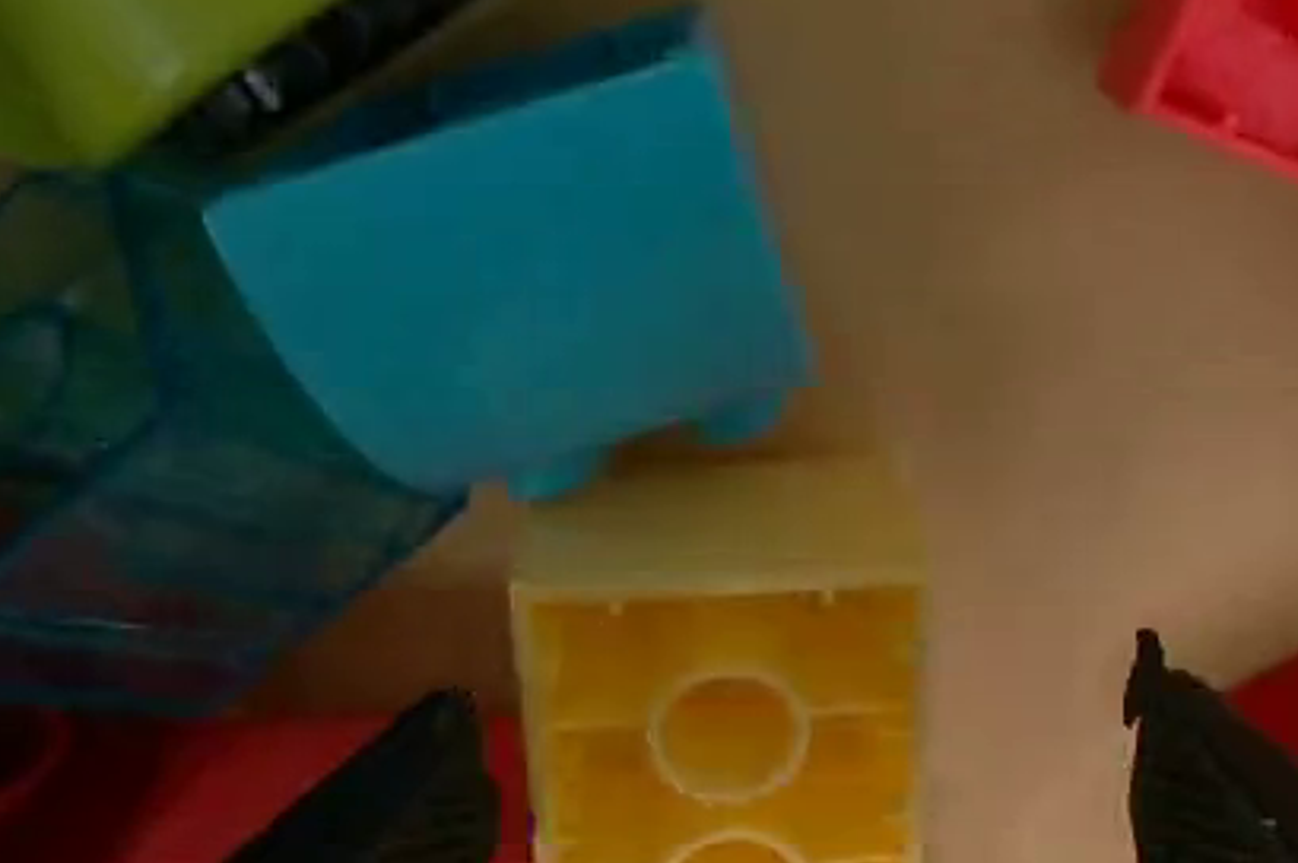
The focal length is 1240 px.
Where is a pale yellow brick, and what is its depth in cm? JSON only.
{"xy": [728, 766], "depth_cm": 10.0}
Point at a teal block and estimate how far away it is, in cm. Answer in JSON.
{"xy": [528, 271], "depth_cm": 7.8}
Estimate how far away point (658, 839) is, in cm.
10.2
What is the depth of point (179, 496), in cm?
8.6
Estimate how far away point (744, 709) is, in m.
0.10
